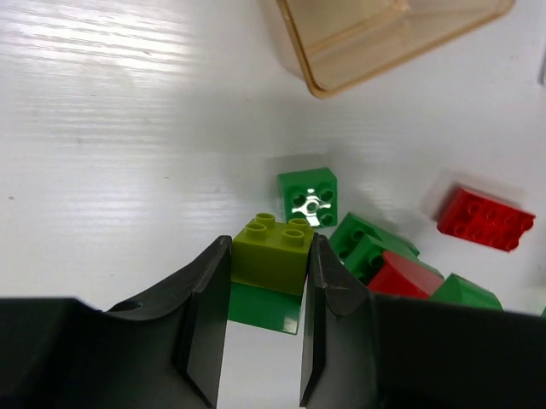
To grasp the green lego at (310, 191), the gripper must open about 30 mm.
